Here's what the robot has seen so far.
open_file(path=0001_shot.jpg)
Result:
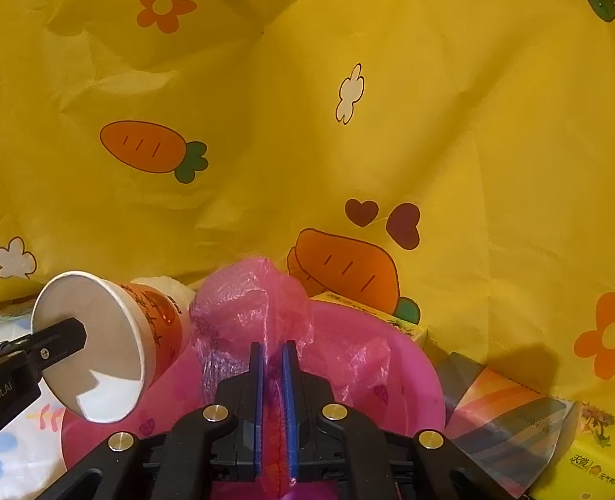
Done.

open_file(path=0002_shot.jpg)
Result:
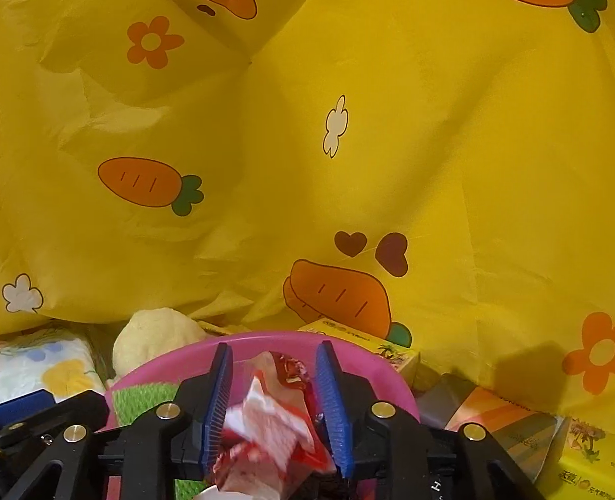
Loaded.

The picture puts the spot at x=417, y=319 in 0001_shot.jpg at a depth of 336 mm.
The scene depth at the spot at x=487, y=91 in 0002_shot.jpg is 206 mm.
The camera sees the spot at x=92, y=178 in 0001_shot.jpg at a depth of 368 mm.
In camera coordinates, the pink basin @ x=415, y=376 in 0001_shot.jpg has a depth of 174 mm.
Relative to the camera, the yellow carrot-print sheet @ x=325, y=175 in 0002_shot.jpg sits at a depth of 349 mm.
